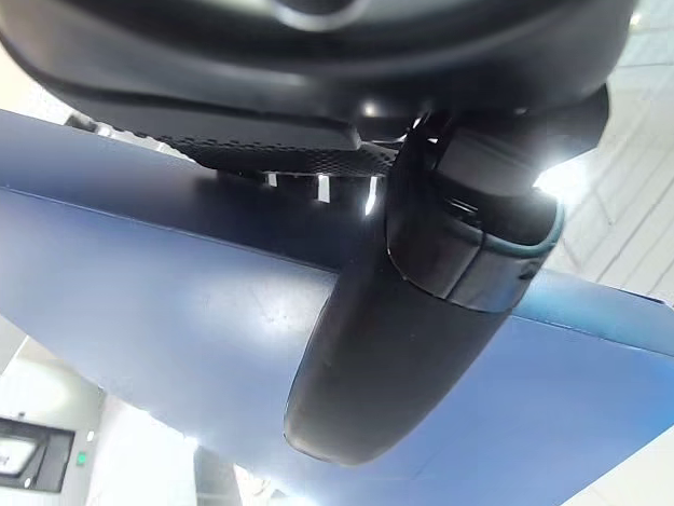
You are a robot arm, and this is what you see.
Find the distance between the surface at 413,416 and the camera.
Approximately 74 millimetres.
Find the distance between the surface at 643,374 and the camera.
Approximately 105 millimetres.
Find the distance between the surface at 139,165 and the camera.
Approximately 102 millimetres.
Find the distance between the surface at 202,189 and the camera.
Approximately 100 millimetres.
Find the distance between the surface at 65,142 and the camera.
Approximately 106 millimetres.
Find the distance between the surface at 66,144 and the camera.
Approximately 105 millimetres.
